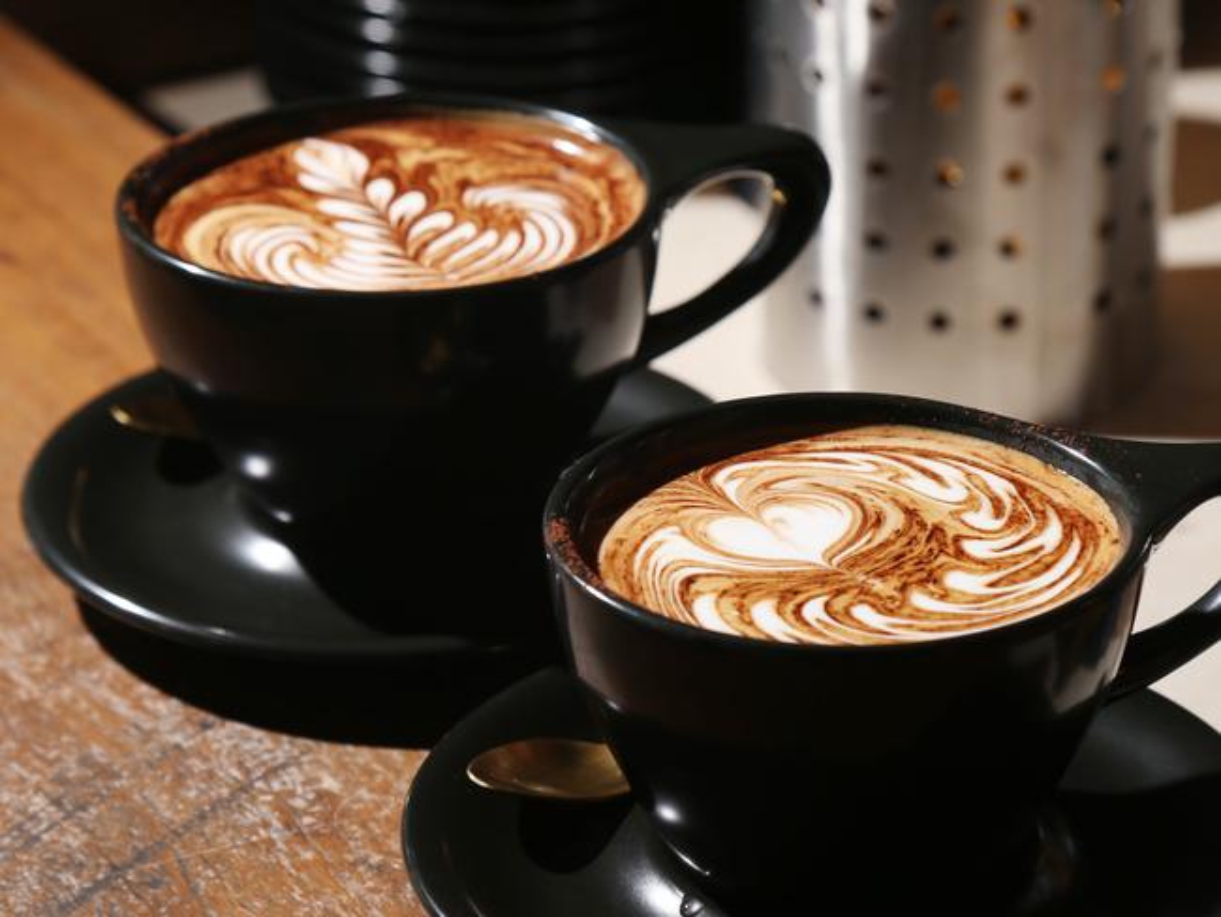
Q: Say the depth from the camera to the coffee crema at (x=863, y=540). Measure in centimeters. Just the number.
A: 50.2
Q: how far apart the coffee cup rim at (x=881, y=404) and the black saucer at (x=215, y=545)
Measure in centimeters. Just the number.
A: 15.3
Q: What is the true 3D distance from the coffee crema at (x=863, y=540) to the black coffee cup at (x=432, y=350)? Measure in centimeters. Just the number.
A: 9.9
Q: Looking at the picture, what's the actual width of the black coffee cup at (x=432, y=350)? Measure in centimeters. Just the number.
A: 8.8
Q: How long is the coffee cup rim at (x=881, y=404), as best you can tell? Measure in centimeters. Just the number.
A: 9.5
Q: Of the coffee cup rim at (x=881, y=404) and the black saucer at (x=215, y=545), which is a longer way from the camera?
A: black saucer
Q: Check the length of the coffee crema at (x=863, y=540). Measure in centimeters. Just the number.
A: 8.5
